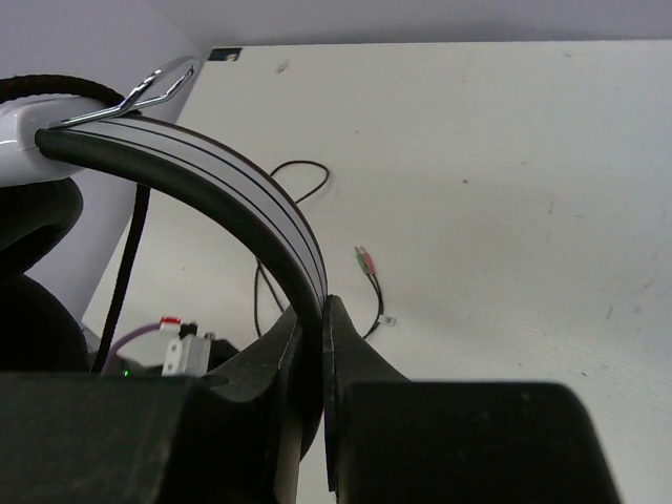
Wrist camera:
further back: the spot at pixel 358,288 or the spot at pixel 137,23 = the spot at pixel 137,23
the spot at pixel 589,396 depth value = 409mm
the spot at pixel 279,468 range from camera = 67mm
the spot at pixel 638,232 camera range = 430mm
